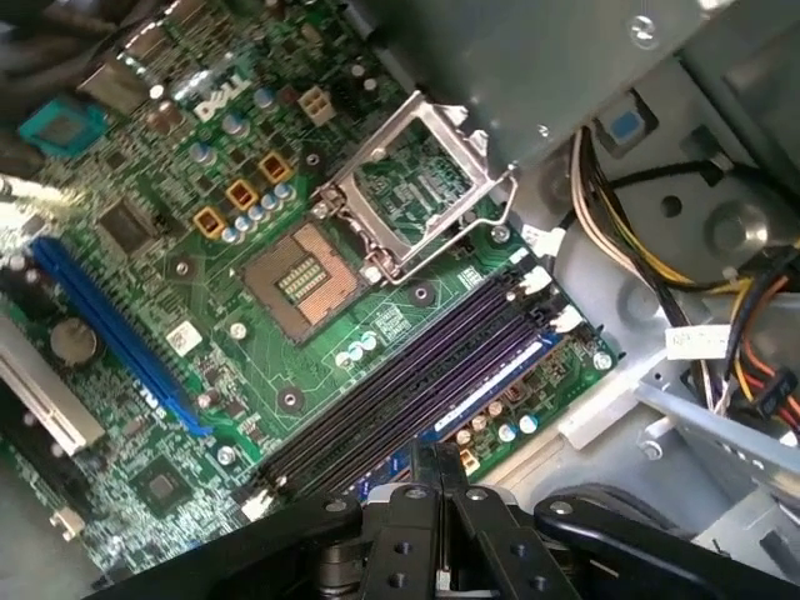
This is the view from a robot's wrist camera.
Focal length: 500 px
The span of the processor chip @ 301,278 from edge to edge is 0.039 m.
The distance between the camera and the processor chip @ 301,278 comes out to 0.216 m.
